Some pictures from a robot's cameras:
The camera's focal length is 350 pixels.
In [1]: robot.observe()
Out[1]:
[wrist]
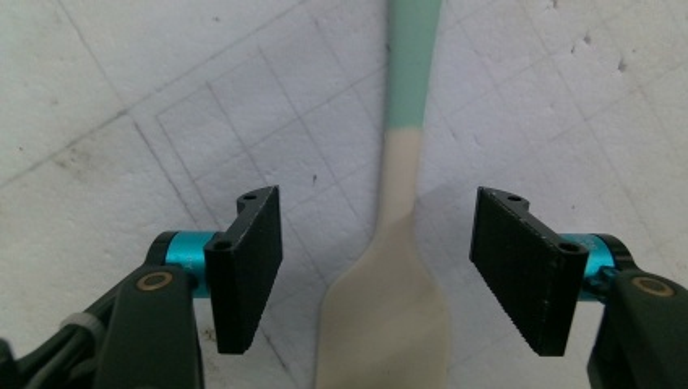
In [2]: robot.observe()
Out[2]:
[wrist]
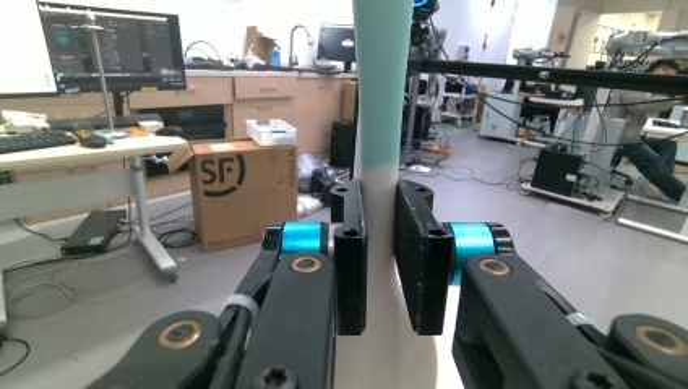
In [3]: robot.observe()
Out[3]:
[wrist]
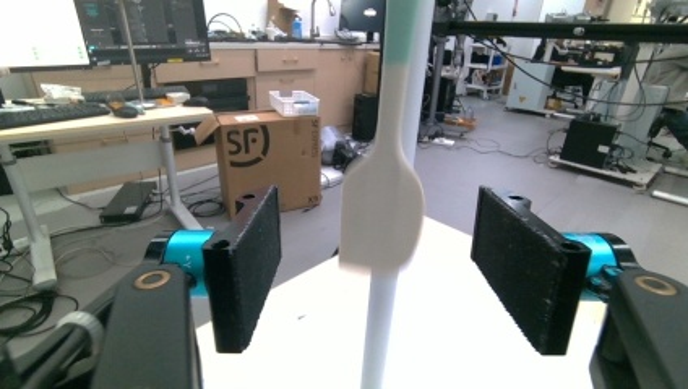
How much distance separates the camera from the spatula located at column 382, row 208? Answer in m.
0.166 metres.
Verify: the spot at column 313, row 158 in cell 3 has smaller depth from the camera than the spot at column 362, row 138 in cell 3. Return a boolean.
True
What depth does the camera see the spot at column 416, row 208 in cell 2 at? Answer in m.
0.088 metres.
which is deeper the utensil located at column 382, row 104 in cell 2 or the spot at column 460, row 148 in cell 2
The spot at column 460, row 148 in cell 2.
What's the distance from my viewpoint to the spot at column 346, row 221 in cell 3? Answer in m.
0.173 metres.
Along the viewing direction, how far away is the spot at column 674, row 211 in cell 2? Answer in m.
2.680 metres.
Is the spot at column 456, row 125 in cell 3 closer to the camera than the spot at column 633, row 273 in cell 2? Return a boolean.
False
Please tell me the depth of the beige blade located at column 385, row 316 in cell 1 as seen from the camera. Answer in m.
0.113 metres.
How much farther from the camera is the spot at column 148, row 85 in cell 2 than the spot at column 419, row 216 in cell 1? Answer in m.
1.443 metres.
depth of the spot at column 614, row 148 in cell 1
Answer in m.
0.112 metres.
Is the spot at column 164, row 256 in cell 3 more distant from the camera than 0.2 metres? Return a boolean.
False
